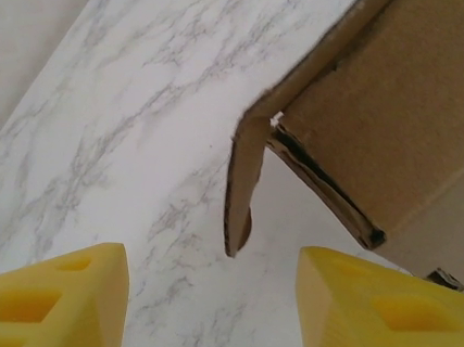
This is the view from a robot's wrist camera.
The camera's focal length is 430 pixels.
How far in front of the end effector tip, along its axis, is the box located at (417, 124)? About 0.028 metres along the axis.
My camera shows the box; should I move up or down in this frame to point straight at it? Move up in the image.
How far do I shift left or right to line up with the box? 0.051 metres right, approximately.
